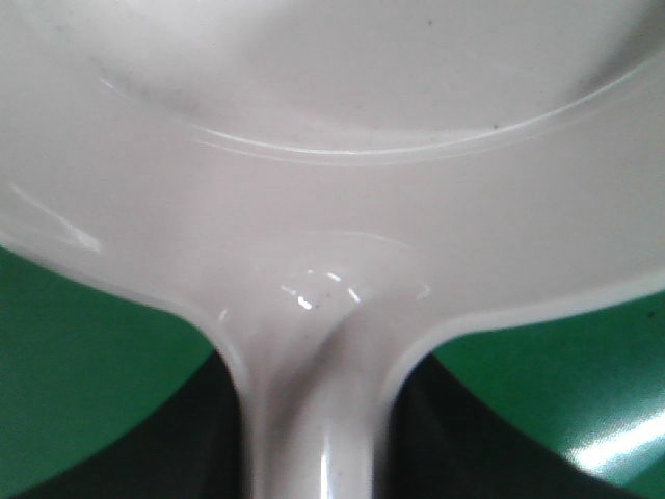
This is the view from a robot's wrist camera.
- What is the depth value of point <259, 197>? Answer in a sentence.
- Seen from the camera, point <259, 197> lies at a depth of 11.9 cm.
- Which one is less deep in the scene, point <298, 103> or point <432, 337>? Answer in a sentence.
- The nearer to the camera, of point <298, 103> and point <432, 337>, is point <432, 337>.
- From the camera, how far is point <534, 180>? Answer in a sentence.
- The distance between the lens and point <534, 180> is 11.2 cm.
